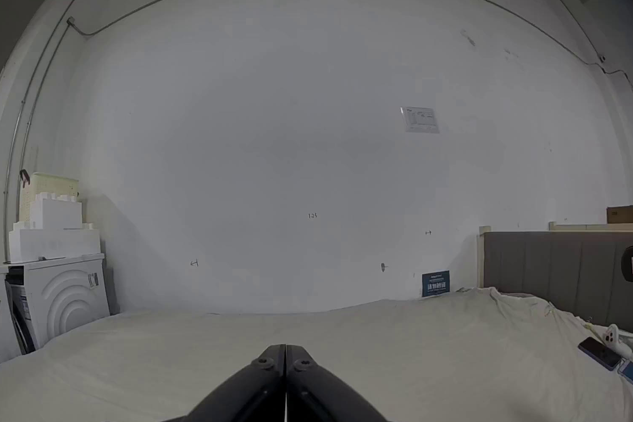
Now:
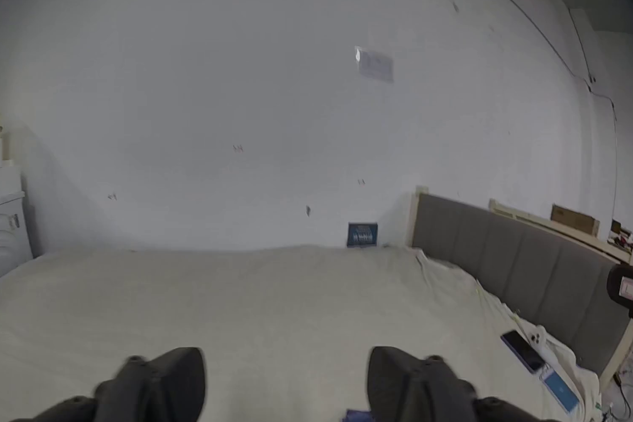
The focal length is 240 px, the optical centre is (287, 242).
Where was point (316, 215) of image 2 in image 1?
[389, 271]
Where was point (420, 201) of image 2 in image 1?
[485, 240]
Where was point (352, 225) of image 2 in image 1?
[425, 276]
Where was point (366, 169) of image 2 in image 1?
[429, 219]
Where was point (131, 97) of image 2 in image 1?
[207, 173]
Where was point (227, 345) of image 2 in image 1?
hidden
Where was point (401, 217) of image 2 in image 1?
[469, 260]
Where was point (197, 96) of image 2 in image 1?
[268, 170]
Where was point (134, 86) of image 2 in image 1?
[208, 162]
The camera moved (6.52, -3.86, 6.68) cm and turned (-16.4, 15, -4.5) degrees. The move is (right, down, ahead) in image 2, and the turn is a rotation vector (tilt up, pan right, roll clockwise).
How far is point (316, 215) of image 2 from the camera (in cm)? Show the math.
Same point in image 1: (389, 271)
Lens distortion: small
With the camera's turn undone = (389, 271) rotated by (16.4, -15, 4.5) degrees = (321, 207)
Disparity in y = 207 - 215 = -8 px, too small to triangulate
Depth by eye ≈ 118.0 cm
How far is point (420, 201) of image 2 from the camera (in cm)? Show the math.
Same point in image 1: (485, 240)
Lens distortion: too large to triangulate
Depth by eye ≈ 113.3 cm
